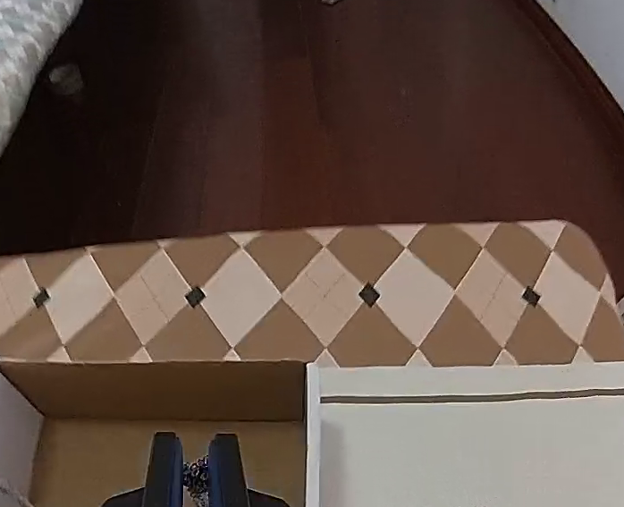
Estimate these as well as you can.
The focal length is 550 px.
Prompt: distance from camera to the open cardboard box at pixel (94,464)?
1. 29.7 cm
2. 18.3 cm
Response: 1. 29.7 cm

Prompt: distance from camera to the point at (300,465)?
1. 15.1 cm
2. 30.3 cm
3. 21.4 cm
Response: 2. 30.3 cm

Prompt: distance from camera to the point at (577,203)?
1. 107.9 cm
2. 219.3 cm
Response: 1. 107.9 cm

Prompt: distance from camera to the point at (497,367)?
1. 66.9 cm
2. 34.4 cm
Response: 2. 34.4 cm

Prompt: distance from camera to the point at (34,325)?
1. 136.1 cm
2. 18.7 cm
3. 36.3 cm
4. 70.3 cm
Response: 3. 36.3 cm

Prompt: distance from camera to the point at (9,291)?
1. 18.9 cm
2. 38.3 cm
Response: 2. 38.3 cm

